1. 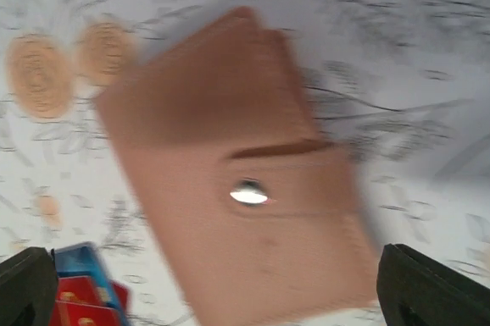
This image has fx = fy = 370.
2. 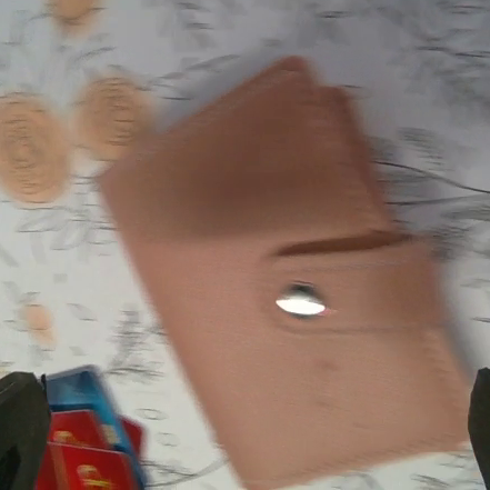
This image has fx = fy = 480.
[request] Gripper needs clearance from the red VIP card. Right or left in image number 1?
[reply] right
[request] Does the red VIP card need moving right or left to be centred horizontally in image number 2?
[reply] right
